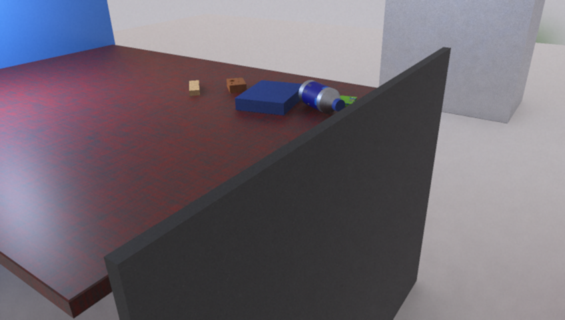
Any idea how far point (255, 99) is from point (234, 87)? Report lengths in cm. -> 17.2
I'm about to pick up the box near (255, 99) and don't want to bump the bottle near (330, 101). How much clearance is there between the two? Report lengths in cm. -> 1.0
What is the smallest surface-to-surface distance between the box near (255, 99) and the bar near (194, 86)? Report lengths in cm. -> 15.3
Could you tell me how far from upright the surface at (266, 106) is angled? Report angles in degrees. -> 0
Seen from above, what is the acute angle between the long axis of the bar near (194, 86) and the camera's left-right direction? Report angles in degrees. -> 79
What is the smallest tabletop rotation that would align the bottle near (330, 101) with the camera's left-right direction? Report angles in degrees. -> 58
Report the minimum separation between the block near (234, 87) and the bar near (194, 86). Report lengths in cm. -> 8.1
